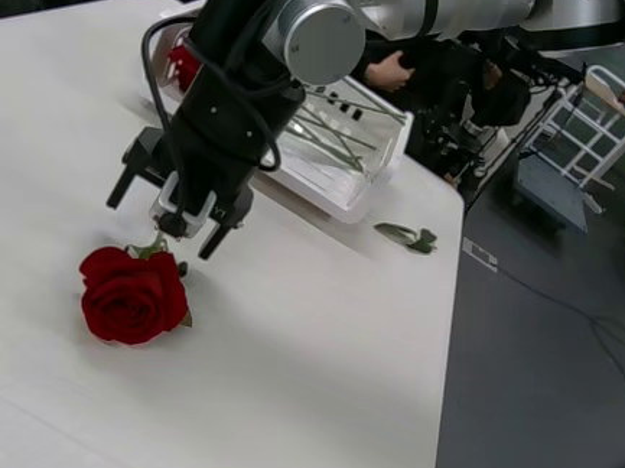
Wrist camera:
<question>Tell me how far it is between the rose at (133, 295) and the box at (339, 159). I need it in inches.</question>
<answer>21.6 inches</answer>
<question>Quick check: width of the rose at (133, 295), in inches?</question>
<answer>3.2 inches</answer>
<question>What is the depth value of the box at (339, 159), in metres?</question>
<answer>0.942 metres</answer>
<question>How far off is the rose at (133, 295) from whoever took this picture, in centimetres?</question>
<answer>46.7 centimetres</answer>
